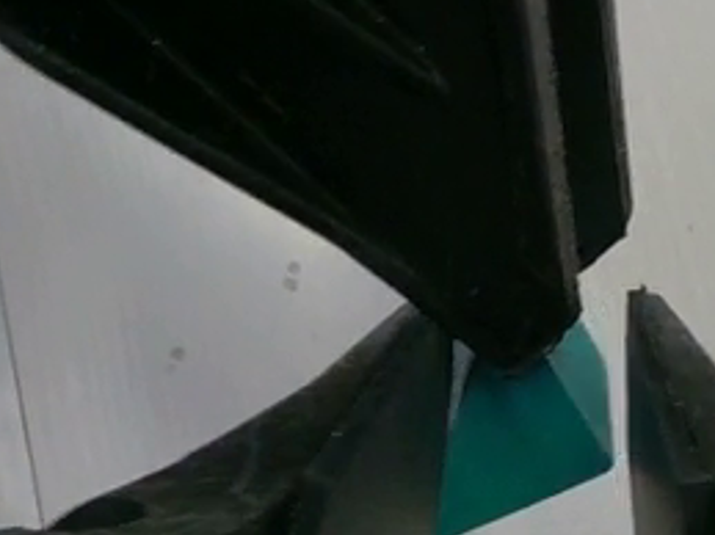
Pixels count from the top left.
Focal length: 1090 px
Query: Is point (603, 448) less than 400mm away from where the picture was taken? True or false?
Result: true
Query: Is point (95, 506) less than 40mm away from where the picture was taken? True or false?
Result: false
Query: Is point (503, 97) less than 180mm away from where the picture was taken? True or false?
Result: true
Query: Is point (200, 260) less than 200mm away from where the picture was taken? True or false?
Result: false
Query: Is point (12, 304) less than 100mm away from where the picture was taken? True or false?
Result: false
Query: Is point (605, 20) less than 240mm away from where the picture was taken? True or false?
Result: true
